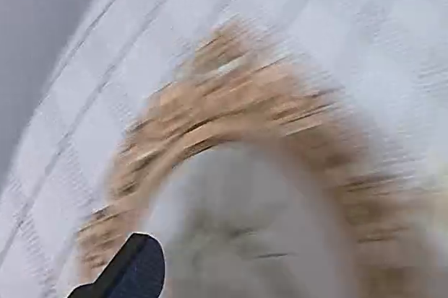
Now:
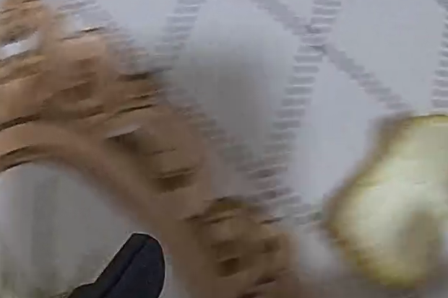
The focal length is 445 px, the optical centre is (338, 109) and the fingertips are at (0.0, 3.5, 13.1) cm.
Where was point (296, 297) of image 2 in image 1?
[409, 244]
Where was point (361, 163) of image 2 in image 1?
out of view
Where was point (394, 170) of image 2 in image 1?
out of view
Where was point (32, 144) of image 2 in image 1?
[231, 133]
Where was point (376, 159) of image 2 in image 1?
out of view
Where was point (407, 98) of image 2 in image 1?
out of view
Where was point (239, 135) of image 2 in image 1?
[386, 135]
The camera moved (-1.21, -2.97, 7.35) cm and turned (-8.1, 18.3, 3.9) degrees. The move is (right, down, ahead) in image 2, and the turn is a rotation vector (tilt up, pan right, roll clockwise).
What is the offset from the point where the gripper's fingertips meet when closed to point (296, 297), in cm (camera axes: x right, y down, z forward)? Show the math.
In image 1: (409, 244)
Lens distortion: noticeable, but triangulation still works here
Corrected for the turn = (409, 244) rotated by (8.1, -18.3, -3.9) degrees = (272, 177)
Shift in y = 177 − 297 = -120 px
Pixels from centre = 177 − 109 = 68 px
Depth = (focal length × move down − pixels from centre × move ahead) / shift = (445 × (-2.97) − 68 × 7.35) / (-120) = (-1321.65 − 499.8) / (-120) = -1821.45 / (-120) = 15.2 cm
Right of the camera ≈ -1.5 cm
Down from the camera ≈ 6.9 cm
From the fingertips = (right, down, depth) − fingertips = (-1.5, 6.9, 15.2) − (0.0, 3.5, 13.1) = (-1.5, 3.4, 2.1) cm
Between the fingers? no
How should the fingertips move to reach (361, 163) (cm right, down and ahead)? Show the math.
In image 1: out of view, so can't triangulate
Estimated depth ≈ 16.3 cm
Right of the camera = (x − centre x) × depth / focal length = (361 − 338) × 16.3 / 445 = 0.8 cm
Down from the camera = (y − centre y) × depth / focal length = (163 − 109) × 16.3 / 445 = 2.0 cm
From the fingertips = (right, down, depth) − fingertips = (0.8, 2.0, 16.3) − (0.0, 3.5, 13.1) = (0.8, -1.5, 3.2) cm
Between the fingers? no
